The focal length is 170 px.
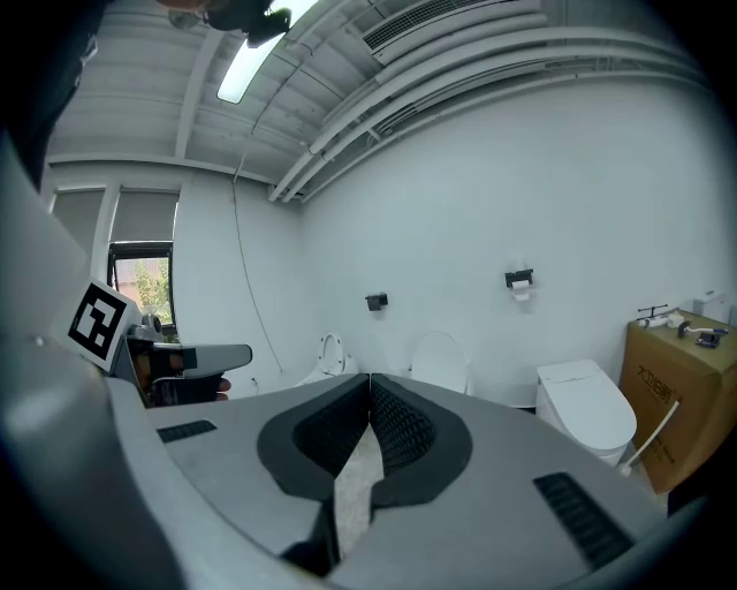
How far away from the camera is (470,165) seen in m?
1.03

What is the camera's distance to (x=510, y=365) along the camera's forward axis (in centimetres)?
97.3

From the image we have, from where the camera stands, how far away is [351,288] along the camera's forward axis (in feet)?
6.02

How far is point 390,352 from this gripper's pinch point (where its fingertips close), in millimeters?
1589

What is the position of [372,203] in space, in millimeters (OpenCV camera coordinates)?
(32, -847, 1599)

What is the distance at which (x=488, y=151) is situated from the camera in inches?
36.59

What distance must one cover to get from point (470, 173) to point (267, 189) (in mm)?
2420

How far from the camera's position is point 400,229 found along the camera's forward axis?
4.742ft

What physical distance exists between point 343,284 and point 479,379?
1.56 meters

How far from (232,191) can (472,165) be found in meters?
2.56

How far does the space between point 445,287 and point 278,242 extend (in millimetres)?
2023

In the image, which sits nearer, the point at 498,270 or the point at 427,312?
the point at 498,270

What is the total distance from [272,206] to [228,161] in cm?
80.8

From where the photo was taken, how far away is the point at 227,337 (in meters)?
1.48

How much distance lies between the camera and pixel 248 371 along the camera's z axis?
1554 millimetres

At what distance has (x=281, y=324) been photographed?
6.378ft

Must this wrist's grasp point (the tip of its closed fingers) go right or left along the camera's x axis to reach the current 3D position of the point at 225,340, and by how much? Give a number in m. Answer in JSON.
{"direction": "left", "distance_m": 1.470}

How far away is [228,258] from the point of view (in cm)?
159.5

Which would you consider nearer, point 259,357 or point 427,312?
point 427,312

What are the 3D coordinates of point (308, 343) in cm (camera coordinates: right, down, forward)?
(-79.7, 70.3, 214.8)

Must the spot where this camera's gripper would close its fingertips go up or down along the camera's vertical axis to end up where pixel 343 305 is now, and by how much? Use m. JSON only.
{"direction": "down", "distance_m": 0.125}

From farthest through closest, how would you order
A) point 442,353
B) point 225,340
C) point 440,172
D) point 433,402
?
point 225,340 > point 440,172 > point 442,353 > point 433,402

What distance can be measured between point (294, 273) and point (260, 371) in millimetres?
1258

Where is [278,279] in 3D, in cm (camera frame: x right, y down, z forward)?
(-112.4, -13.1, 200.7)

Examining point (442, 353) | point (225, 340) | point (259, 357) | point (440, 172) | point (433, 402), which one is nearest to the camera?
point (433, 402)

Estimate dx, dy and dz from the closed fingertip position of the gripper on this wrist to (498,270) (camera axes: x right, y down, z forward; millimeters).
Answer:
(877, -187, 911)

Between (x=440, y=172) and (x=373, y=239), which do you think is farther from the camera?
(x=373, y=239)
